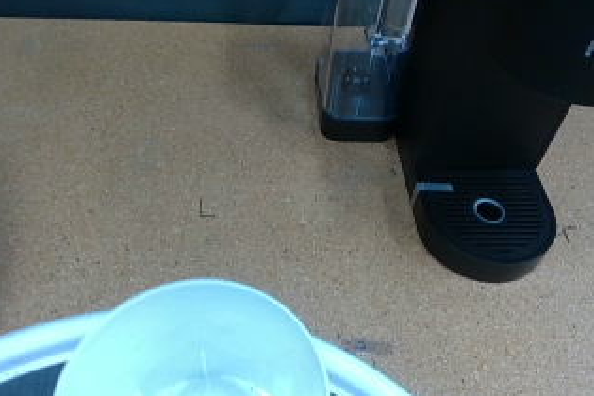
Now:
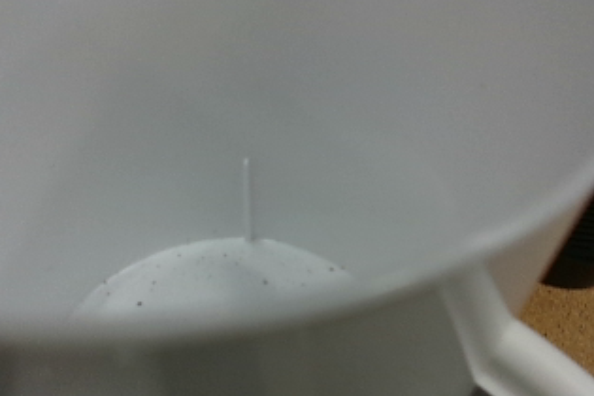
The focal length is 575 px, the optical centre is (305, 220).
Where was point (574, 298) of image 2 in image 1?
[502, 292]
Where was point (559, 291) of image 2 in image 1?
[490, 287]
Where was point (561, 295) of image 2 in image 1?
[492, 290]
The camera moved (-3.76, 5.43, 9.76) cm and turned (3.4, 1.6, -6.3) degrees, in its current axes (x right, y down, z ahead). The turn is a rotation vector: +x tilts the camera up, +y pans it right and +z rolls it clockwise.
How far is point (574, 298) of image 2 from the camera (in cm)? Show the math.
Same point in image 1: (502, 292)
Lens distortion: small
With the camera's turn undone = (502, 292) rotated by (-3.4, -1.6, 6.3) degrees = (475, 347)
Disparity in x = 475 − 574 = -99 px
Pixels from centre = 475 − 305 = 170 px
Depth = (focal length × move right − pixels from centre × move ahead) ÷ disparity = (575 × (-3.76) − 170 × 9.76) ÷ (-99) = (-2162 − 1659.2) ÷ (-99) = -3821.2 ÷ (-99) = 38.6 cm
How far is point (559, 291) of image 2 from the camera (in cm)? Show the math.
Same point in image 1: (490, 287)
Lens distortion: small
With the camera's turn undone = (490, 287) rotated by (-3.4, -1.6, 6.3) degrees = (464, 340)
Disparity in x = 464 − 559 = -95 px
Pixels from centre = 464 − 305 = 159 px
Depth = (focal length × move right − pixels from centre × move ahead) ÷ disparity = (575 × (-3.76) − 159 × 9.76) ÷ (-95) = (-2162 − 1551.84) ÷ (-95) = -3713.84 ÷ (-95) = 39.1 cm
